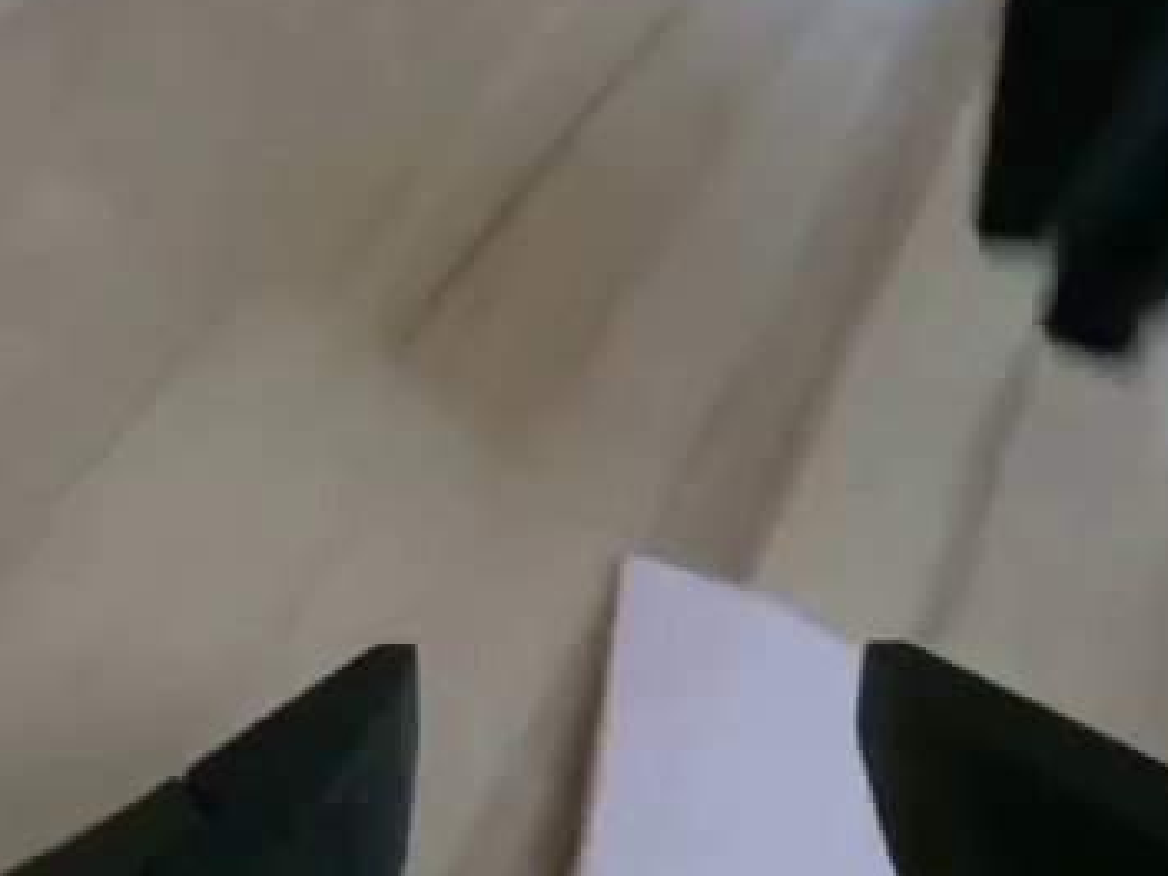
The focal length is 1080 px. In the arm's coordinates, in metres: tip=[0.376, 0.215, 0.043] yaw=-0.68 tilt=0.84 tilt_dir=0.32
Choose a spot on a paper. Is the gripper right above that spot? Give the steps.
Paper: at (711, 831)
Spot straight below the gripper: (416, 734)
Gap right in the picture ≈ 0.053 m
Gap up in the picture ≈ -0.012 m
Picture right, in the arm's axes = (cos(yaw), sin(yaw)) = (cos(-0.68), sin(-0.68)) = (0.778, -0.629)
Picture up, in the arm's axes = (-sin(yaw), cos(yaw)) = (0.629, 0.778)
Move = gap right × picture right + gap up × picture up = 0.053 × (0.778, -0.629) + (-0.012) × (0.629, 0.778) = (0.034, -0.043) m
Goal = tip + move = (0.376, 0.215) + (0.034, -0.043) = (0.410, 0.172) m
Length of the move = √(0.034² + (-0.043)²) = 0.055 m
Lined up (within 0.02 m)? 0.055 ≥ 0.02, so no
